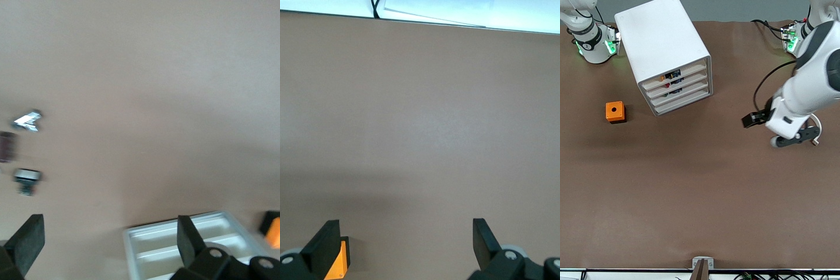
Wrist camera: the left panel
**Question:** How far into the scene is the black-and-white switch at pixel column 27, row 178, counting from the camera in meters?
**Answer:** About 0.473 m.

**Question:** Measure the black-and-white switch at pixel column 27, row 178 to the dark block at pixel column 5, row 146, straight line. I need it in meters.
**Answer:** Around 0.081 m.

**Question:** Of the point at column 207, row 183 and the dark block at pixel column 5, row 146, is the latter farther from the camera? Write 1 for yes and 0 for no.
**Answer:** 0

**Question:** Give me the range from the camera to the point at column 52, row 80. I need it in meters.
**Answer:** 0.441 m or so.

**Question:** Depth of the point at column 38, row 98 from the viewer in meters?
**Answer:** Its depth is about 0.448 m.

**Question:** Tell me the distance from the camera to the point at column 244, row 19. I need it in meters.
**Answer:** Approximately 0.470 m.

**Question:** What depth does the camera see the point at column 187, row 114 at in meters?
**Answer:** 0.521 m from the camera.

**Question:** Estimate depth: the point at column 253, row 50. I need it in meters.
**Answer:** It's 0.496 m away.

